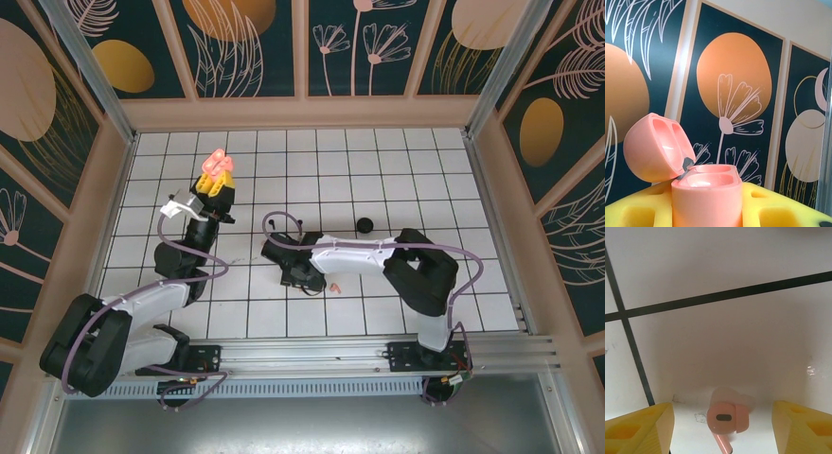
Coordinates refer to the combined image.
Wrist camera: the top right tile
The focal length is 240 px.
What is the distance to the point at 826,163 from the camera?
34.85 inches

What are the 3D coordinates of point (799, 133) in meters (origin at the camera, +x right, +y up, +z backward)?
(0.274, -0.066, -0.836)

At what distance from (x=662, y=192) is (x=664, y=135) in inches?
0.82

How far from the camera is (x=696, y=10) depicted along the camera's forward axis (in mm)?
631

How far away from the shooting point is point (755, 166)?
73.1 centimetres

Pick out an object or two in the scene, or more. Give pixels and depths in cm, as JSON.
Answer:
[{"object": "coral pink charging case", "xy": [706, 208], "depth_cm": 6.5}]

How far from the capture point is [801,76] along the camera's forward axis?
0.845 m

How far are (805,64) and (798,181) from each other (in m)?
0.402

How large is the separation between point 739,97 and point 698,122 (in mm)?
150

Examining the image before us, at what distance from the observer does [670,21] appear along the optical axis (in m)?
0.592

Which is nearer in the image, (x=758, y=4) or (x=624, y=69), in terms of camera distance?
(x=624, y=69)

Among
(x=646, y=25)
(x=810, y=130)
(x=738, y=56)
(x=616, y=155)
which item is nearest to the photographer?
(x=616, y=155)

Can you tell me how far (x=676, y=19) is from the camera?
60.1 cm

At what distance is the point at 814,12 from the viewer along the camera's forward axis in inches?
35.03

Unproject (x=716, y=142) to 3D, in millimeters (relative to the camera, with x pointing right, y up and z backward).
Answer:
(-6, -79, -660)

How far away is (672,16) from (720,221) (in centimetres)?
60.7

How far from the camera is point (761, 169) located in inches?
29.25

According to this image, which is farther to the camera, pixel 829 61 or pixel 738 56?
pixel 829 61
